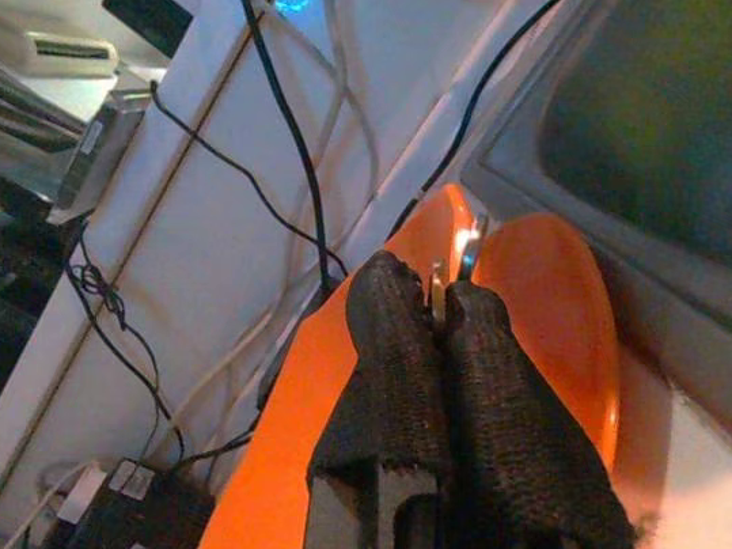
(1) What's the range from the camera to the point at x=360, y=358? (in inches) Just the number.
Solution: 3.0
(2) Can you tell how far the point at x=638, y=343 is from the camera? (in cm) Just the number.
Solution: 15.5
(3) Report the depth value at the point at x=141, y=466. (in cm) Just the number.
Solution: 53.9
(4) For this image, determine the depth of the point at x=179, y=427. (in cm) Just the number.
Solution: 55.6
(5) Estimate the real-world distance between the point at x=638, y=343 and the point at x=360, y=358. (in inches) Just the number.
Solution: 4.4
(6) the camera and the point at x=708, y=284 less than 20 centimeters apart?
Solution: yes
